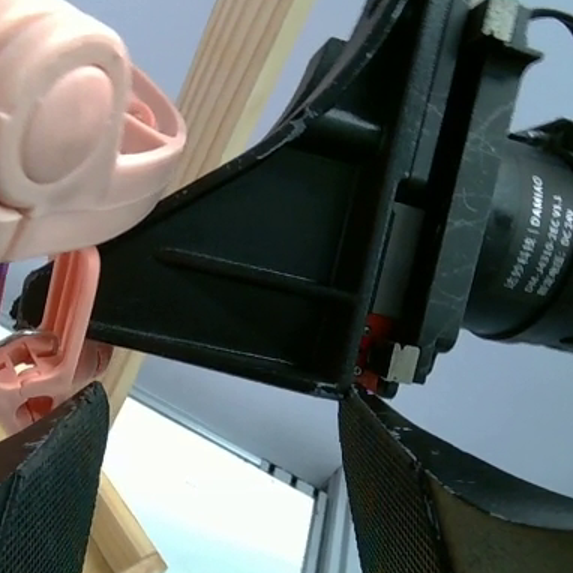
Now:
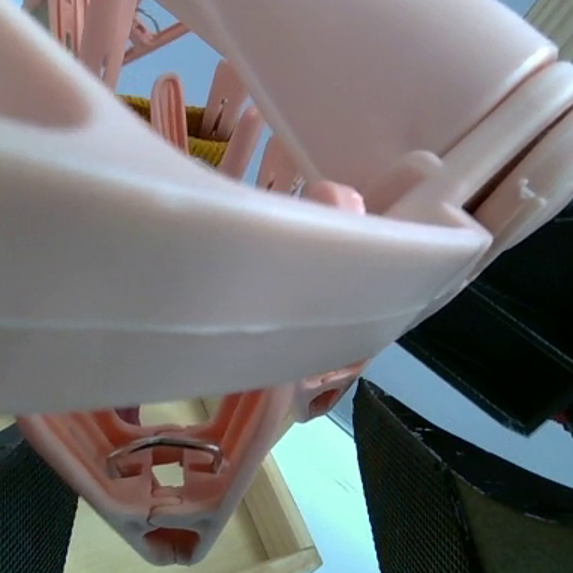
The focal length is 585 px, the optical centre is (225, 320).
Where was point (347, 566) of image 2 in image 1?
[202, 562]
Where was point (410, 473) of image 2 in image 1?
on the gripper
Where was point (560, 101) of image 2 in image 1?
moved
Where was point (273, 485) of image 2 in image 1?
[105, 499]
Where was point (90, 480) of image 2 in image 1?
moved
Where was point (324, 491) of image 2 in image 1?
[170, 492]
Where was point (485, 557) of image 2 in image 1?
on the gripper
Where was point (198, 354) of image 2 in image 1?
out of view
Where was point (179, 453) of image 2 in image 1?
moved
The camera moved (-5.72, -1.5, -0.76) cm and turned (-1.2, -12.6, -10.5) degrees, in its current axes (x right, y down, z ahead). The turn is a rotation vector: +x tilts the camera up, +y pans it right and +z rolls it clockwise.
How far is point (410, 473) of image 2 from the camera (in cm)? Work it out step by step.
Same point in image 1: it moves with the camera, so can't triangulate
Estimated depth ≈ 10.4 cm
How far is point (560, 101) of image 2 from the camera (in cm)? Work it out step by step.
Same point in image 1: it moved, so can't triangulate
Estimated depth ≈ 7.5 cm
